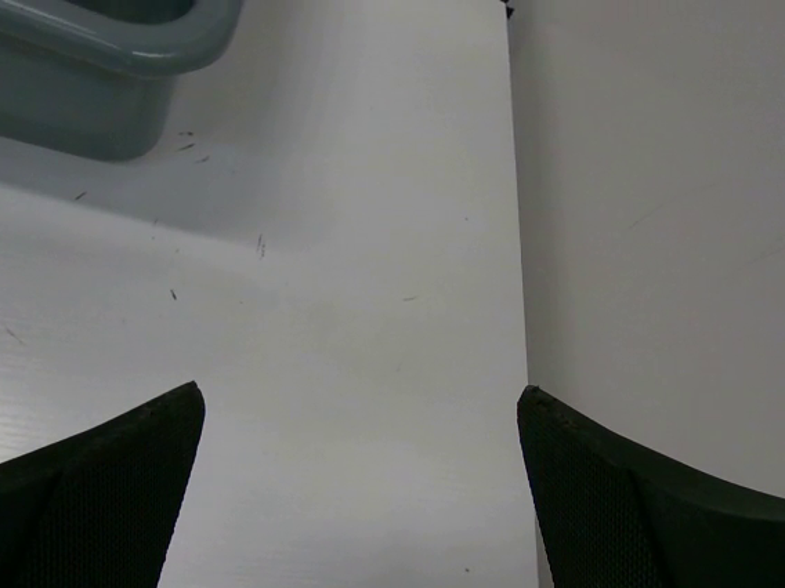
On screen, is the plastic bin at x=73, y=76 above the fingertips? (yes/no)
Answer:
Yes.
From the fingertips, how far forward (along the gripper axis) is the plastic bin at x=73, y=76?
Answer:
Approximately 7.3 in.
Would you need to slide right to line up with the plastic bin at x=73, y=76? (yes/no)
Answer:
No.
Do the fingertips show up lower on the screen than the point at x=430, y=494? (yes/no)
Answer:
No.
